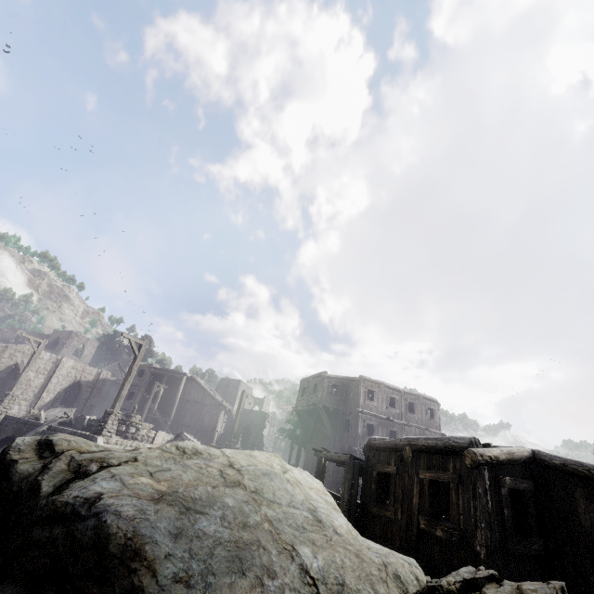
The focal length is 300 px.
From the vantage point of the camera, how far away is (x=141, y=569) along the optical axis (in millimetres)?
2824

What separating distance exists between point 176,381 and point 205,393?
4.27m

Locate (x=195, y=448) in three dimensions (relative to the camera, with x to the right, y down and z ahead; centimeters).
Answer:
(-187, 279, 546)

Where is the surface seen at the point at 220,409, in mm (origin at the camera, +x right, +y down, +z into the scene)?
(-9668, 14238, 37500)

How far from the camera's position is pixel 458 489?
24.8ft

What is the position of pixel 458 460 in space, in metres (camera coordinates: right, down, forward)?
(4.29, 4.36, 7.91)

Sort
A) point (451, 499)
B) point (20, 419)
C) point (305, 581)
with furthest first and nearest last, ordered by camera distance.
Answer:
1. point (20, 419)
2. point (451, 499)
3. point (305, 581)

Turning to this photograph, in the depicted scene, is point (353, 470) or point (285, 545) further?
point (353, 470)

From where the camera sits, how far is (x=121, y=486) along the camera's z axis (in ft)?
11.7

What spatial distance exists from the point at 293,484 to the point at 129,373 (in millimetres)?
12450

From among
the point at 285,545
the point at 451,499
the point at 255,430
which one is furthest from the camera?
the point at 255,430

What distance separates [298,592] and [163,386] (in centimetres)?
2843

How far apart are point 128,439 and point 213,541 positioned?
17.4 m

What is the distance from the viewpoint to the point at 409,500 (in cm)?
877

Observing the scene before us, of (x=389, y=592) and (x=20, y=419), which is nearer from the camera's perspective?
(x=389, y=592)

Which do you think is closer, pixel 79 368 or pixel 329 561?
pixel 329 561

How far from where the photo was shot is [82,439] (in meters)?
4.45

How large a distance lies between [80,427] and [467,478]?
64.7ft

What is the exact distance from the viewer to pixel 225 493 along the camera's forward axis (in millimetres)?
4305

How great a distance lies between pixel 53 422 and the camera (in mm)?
17375

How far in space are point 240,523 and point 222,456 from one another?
180 centimetres

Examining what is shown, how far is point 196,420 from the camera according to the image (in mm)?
36750

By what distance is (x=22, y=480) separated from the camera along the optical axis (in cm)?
356
